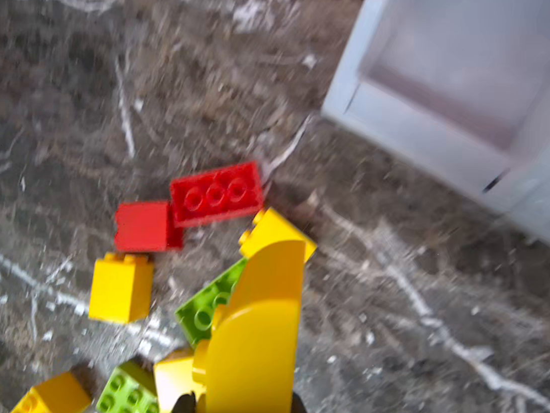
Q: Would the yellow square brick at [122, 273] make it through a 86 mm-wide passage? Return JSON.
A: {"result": true}
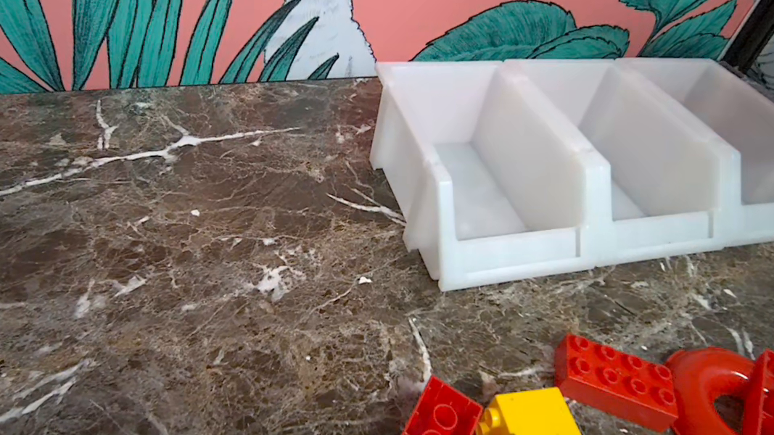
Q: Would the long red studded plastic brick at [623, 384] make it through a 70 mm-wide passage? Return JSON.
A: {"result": true}
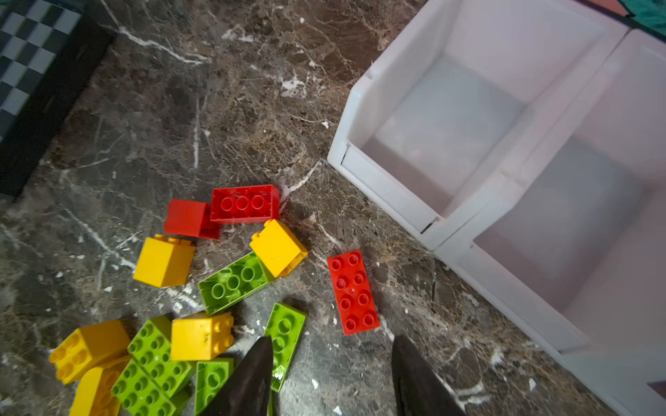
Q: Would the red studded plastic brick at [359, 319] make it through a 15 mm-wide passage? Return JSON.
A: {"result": false}
